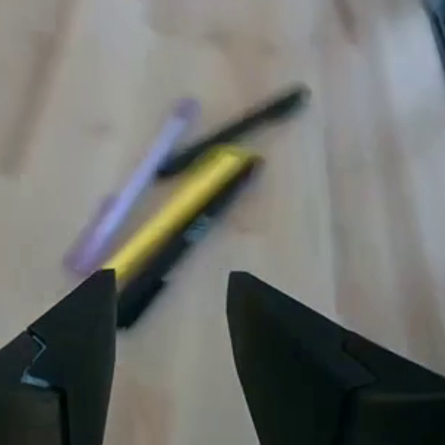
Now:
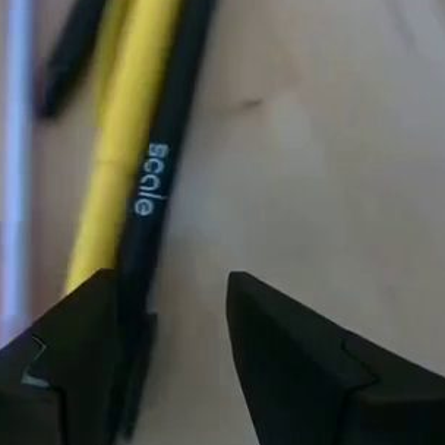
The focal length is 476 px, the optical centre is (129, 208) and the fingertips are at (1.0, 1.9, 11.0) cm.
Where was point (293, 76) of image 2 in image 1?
[266, 228]
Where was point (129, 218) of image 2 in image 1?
[178, 232]
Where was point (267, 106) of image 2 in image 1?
[250, 234]
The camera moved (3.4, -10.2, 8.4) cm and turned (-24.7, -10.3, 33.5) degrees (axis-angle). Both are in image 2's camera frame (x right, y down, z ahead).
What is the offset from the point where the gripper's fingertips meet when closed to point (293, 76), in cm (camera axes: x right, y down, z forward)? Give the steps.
Same point in image 1: (266, 228)
Lens distortion: small
Corrected for the turn = (266, 228) rotated by (24.7, 10.3, -33.5) degrees = (303, -110)
Parallax in y = -110 - 76 = -186 px
Pixels from centre = -110 - 208 = -318 px
Depth = (focal length * move down - pixels from centre * move ahead) / parallax = (476 * (-10.2) - (-318) * 8.4) / (-186) = (-4855.2 - (-2671.2)) / (-186) = -2184 / (-186) = 11.7 cm
Right of the camera = (x - centre x) * depth / focal length = (293 - 129) * 11.7 / 476 = 4.0 cm
Down from the camera = (y - centre y) * depth / focal length = (76 - 208) * 11.7 / 476 = -3.2 cm
Offset = (right, down, depth) - fingertips = (4.0, -3.2, 11.7) - (1.0, 1.9, 11.0) = (3.0, -5.1, 0.7) cm
Would closing now pinch that exact spot? no
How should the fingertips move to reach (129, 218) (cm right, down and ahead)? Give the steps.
Same point in image 1: (178, 232)
Lens distortion: small
Corrected for the turn = (178, 232) rotated by (24.7, 10.3, -33.5) degrees = (213, -37)
Parallax in y = -37 - 218 = -255 px
Pixels from centre = -37 - 208 = -245 px
Depth = (focal length * move down - pixels from centre * move ahead) / parallax = (476 * (-10.2) - (-245) * 8.4) / (-255) = (-4855.2 - (-2058)) / (-255) = -2797.2 / (-255) = 11.0 cm
Right of the camera = (x - centre x) * depth / focal length = (129 - 129) * 11.0 / 476 = 0.0 cm
Down from the camera = (y - centre y) * depth / focal length = (218 - 208) * 11.0 / 476 = 0.2 cm
Offset = (right, down, depth) - fingertips = (0.0, 0.2, 11.0) - (1.0, 1.9, 11.0) = (-1.0, -1.7, 0.0) cm
Would closing now pinch that exact spot? maybe
